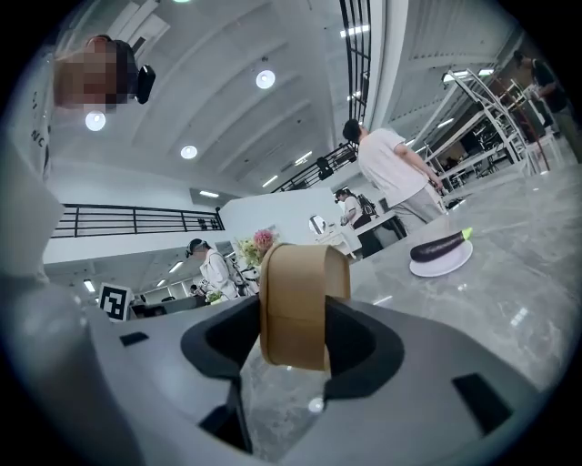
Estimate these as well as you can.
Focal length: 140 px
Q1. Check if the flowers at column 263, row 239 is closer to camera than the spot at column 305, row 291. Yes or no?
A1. no

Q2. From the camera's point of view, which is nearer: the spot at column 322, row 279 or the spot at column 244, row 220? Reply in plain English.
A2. I'd say the spot at column 322, row 279.

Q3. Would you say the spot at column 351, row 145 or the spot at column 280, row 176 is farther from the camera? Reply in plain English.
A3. The spot at column 280, row 176 is further.

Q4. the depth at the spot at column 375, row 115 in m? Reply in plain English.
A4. About 2.03 m from the camera.

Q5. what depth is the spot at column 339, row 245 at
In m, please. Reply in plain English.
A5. The spot at column 339, row 245 sits about 3.24 m away.

